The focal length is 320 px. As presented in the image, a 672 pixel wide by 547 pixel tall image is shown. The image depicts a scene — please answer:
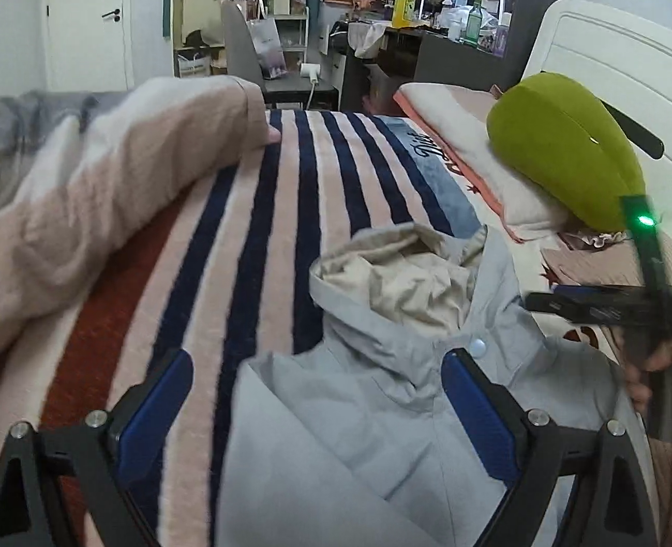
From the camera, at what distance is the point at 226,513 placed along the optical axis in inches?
6.23

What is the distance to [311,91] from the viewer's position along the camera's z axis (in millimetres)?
1190

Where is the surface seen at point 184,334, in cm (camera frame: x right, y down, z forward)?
(-15.1, 6.3, 28.8)

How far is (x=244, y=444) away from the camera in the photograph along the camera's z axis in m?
0.202

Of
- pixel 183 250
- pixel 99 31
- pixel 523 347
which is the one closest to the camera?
pixel 523 347

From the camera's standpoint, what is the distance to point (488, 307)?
300 millimetres

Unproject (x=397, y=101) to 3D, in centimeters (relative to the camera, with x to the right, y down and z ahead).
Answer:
(20.9, -56.5, 92.5)

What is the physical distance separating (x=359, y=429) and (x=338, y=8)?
8.408ft

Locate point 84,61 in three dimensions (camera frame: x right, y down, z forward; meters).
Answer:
(-2.049, -1.734, 1.518)

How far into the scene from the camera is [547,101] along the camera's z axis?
41.6 cm

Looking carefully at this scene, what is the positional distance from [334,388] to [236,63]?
1.363 meters

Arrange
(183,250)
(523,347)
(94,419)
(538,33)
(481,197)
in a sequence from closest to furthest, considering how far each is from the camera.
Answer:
(94,419), (523,347), (183,250), (481,197), (538,33)

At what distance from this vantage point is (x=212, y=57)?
1.721 m

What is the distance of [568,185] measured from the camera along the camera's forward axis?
1.392 feet

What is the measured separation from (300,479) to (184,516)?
9.9 centimetres

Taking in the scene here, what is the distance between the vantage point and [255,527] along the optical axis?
157mm

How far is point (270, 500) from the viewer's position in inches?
6.88

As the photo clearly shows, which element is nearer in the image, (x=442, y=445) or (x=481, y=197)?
(x=442, y=445)

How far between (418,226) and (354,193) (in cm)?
18.1

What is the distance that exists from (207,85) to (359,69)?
1.686 meters

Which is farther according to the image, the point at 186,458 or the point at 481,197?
the point at 481,197

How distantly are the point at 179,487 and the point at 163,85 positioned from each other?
19.85 inches

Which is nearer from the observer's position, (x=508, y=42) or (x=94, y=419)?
(x=94, y=419)
